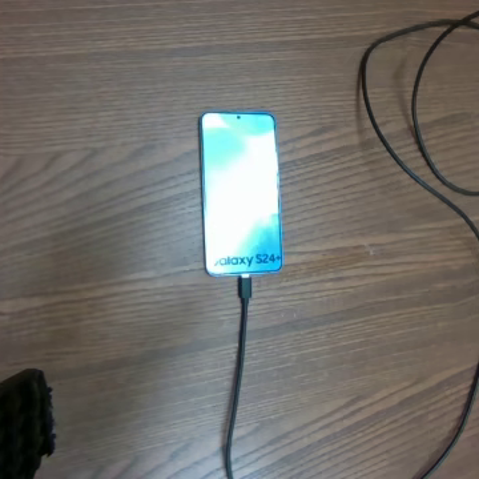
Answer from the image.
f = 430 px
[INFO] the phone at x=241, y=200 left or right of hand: left
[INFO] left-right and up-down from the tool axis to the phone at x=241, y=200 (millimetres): left: 17, down: 78
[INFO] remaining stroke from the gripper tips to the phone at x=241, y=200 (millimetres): 324
